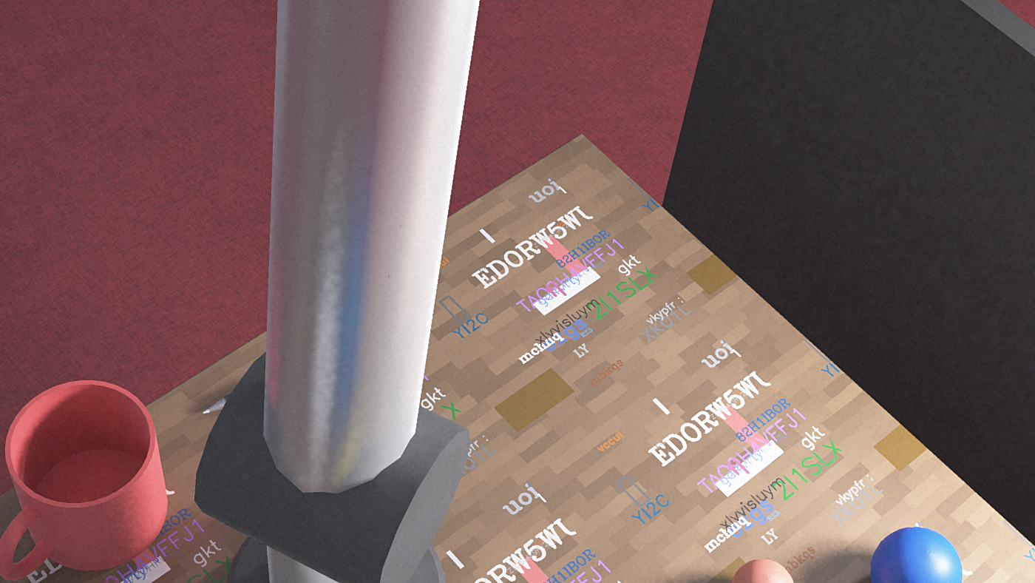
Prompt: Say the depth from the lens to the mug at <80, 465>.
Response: 42.1 inches

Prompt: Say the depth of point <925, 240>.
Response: 49.3 inches

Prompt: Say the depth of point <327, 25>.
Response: 24.0 inches

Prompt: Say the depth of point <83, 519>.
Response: 38.5 inches

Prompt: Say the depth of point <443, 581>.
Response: 40.0 inches

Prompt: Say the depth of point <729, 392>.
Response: 45.2 inches

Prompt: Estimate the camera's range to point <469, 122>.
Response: 84.2 inches

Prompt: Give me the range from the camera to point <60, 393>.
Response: 40.0 inches

